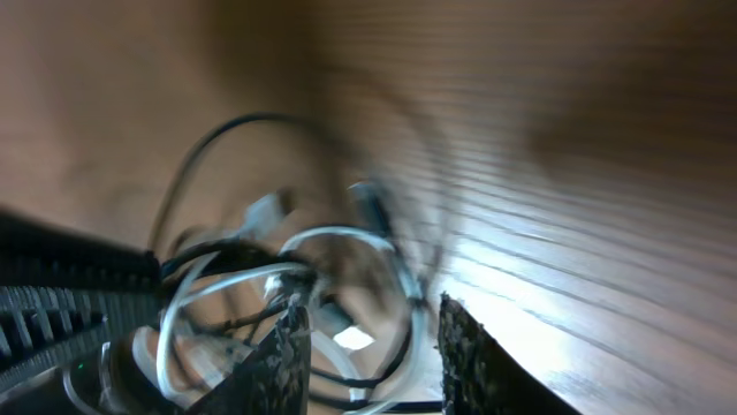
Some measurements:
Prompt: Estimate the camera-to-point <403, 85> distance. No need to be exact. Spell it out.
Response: One hundred fifty-three millimetres.

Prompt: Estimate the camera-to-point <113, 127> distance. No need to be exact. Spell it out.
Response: Two hundred ninety-nine millimetres.

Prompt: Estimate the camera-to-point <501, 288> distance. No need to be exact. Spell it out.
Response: One hundred forty-eight millimetres.

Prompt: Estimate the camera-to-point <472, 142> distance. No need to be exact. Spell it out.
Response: One hundred forty-two millimetres.

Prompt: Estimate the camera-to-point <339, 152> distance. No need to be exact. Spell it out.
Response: One hundred seventy-eight millimetres.

